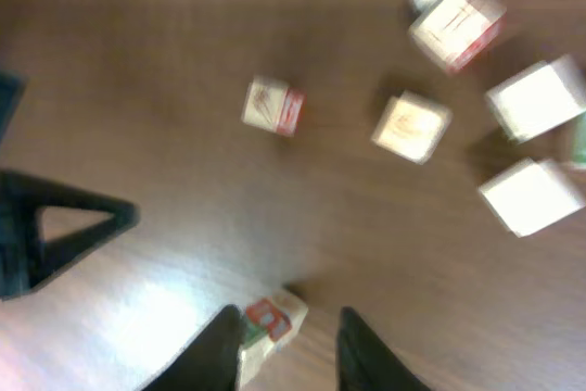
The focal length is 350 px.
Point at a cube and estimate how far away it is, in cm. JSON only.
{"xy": [532, 197], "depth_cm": 18.7}
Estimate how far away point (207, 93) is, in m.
0.32
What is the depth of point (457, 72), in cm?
22.9
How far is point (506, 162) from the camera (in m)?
0.22
